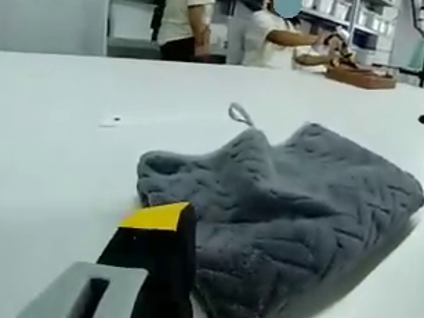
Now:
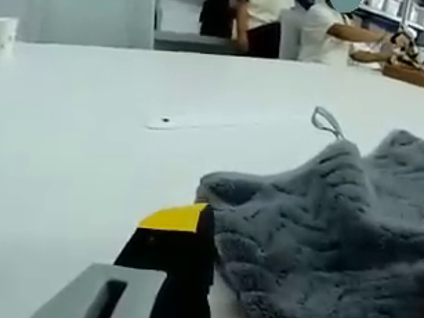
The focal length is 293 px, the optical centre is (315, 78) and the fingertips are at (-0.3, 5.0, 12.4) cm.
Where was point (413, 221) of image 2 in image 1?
[302, 190]
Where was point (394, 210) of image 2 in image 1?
[289, 182]
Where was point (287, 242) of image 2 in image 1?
[200, 202]
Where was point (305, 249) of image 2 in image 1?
[213, 207]
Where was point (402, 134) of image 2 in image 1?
[313, 127]
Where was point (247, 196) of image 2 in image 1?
[173, 169]
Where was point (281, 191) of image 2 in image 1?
[200, 167]
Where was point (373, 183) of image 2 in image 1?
[275, 162]
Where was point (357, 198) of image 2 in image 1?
[254, 170]
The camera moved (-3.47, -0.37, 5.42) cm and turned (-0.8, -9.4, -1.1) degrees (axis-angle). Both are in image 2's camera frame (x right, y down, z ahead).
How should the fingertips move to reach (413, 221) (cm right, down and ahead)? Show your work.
Same point in image 1: (302, 190)
Lens distortion: too large to triangulate
Estimated depth: about 14.7 cm
Right of the camera: about 5.7 cm
Down from the camera: about 8.2 cm
From the fingertips = (right, down, depth) - fingertips = (5.7, 8.2, 14.7) - (-0.3, 5.0, 12.4) = (6.0, 3.2, 2.3) cm
Between the fingers? no
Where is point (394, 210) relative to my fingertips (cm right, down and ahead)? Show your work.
Same point in image 1: (289, 182)
Lens distortion: too large to triangulate
Estimated depth: about 15.9 cm
Right of the camera: about 4.8 cm
Down from the camera: about 8.0 cm
From the fingertips = (right, down, depth) - fingertips = (4.8, 8.0, 15.9) - (-0.3, 5.0, 12.4) = (5.1, 3.0, 3.5) cm
Between the fingers? no
